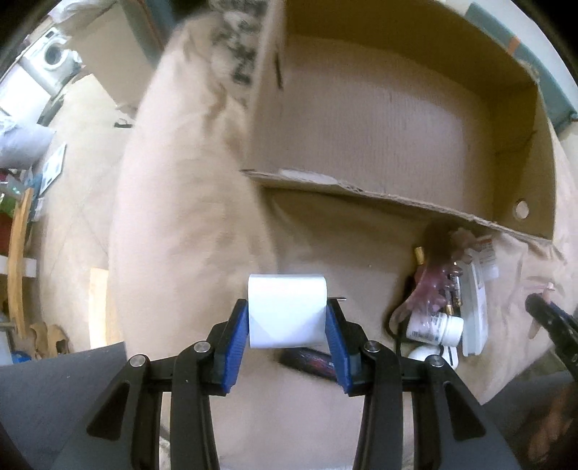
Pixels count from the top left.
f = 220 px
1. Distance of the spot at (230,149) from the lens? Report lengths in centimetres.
It's 17.0 cm away.
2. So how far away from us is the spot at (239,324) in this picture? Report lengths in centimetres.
It's about 9.5 cm away.
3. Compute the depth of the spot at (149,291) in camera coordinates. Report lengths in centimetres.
It's 15.1 cm away.
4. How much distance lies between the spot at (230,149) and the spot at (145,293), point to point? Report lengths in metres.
Close to 0.137 m.
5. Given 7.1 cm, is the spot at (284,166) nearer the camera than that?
no
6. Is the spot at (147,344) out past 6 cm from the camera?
yes
